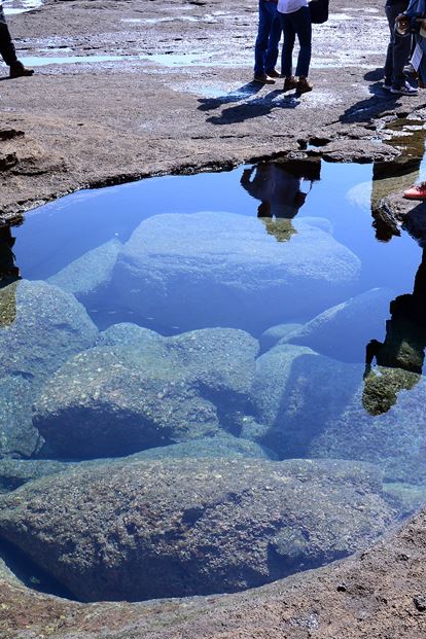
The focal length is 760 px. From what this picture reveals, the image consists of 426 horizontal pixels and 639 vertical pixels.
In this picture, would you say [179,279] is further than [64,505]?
Yes

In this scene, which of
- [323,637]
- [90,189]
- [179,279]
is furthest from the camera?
[90,189]

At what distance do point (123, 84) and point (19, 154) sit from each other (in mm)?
3702

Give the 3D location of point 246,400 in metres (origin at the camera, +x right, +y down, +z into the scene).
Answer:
(0.17, 0.42, 3.96)

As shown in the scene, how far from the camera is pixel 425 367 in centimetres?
403

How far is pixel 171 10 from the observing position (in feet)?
54.5

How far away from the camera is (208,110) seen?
8.18 m

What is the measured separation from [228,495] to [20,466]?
3.48 feet

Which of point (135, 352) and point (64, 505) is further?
point (135, 352)

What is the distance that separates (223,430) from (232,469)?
0.44 metres

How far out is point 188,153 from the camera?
22.2ft

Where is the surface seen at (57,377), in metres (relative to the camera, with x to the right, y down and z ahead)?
(-0.84, 0.31, 4.10)

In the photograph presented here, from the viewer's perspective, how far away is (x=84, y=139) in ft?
22.4

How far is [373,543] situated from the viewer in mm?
2892

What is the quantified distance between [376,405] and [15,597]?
1.89m

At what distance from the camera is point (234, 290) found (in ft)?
16.0

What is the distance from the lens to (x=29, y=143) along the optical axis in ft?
21.3

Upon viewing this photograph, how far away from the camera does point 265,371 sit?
13.4 feet

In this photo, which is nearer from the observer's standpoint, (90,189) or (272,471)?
(272,471)

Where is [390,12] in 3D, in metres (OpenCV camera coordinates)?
(2.00, -3.46, 8.51)

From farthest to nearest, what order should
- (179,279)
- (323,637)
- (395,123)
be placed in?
(395,123) > (179,279) > (323,637)

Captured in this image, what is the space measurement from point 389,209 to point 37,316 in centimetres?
273

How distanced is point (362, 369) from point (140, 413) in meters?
1.18
